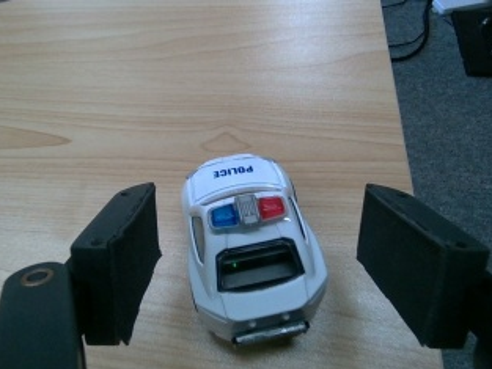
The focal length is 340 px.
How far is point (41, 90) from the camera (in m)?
0.178
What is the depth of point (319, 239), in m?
0.127
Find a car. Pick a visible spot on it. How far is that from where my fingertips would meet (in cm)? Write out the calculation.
Where the fingertips would meet: at (255, 208), depth ≈ 11.2 cm
Car: at (255, 258), depth ≈ 9.4 cm
Forward = object depth − fingertip depth = 9.4 − 11.2 = -1.8 cm
Right of the fingertips ≈ -0.2 cm
Down from the fingertips ≈ 1.3 cm
Straight-line distance = √(forward² + right² + down²) = √((-1.8)² + (-0.2)² + 1.3²) = 2.2 cm
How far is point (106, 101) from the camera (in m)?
0.170
